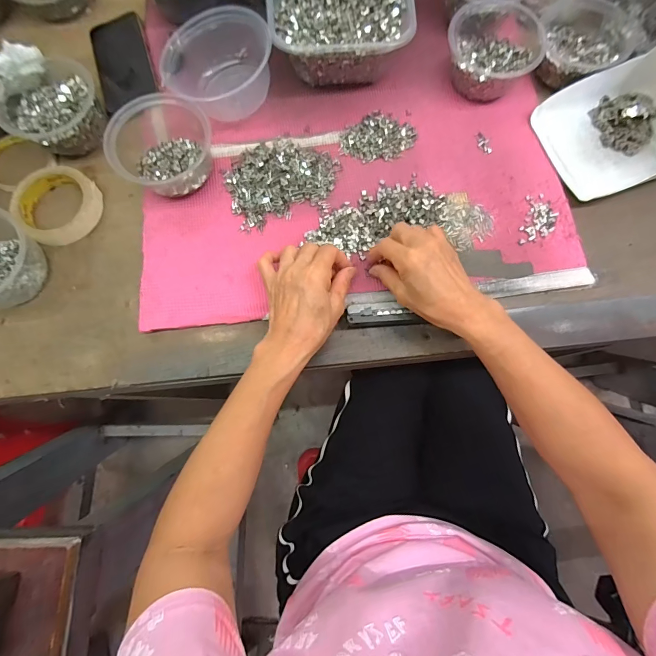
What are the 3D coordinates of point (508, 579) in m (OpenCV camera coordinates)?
(0.155, 0.215, 0.312)

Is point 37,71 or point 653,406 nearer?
point 37,71

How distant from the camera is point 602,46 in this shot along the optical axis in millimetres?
442

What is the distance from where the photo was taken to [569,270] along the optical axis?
1.343 feet

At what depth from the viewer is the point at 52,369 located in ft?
1.361

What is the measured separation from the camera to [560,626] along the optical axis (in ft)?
0.843

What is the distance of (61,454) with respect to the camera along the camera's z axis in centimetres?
74.0

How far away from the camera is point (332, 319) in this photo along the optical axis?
0.362m

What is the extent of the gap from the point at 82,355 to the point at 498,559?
20.75 inches

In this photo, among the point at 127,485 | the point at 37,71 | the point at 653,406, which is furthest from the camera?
the point at 127,485

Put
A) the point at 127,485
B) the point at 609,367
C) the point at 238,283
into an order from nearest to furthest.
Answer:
the point at 238,283 < the point at 609,367 < the point at 127,485

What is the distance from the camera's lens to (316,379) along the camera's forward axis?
3.524ft

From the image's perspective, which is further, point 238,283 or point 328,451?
point 328,451

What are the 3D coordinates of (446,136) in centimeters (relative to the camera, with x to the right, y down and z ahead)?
(15.4, -24.9, 45.1)

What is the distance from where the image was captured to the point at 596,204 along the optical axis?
0.432 meters

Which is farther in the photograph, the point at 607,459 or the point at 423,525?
the point at 423,525

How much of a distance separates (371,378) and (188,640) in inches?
14.47

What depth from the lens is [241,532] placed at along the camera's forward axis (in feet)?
2.872

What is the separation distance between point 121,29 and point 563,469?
0.852 meters

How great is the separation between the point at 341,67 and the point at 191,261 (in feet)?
0.989

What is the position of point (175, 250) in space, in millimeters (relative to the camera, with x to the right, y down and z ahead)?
(-180, -92, 430)

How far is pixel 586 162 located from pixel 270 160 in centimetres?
39.8

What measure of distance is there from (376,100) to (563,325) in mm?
371
